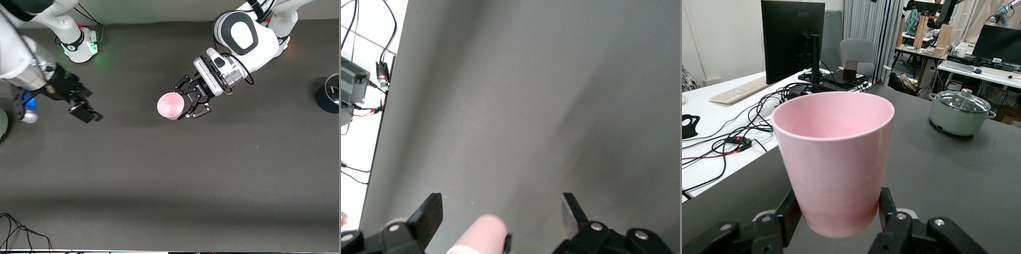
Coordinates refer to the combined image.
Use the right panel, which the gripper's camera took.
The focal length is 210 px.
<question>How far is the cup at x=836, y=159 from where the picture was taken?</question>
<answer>Maybe 3.6 inches.</answer>
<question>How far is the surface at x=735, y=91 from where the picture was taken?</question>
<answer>Maybe 42.9 inches.</answer>
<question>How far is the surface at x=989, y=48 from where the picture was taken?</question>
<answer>Maybe 85.3 inches.</answer>
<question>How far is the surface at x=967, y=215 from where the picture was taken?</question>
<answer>Maybe 23.2 inches.</answer>
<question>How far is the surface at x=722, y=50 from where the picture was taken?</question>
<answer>Maybe 81.5 inches.</answer>
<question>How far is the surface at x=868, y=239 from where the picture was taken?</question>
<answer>Maybe 19.8 inches.</answer>
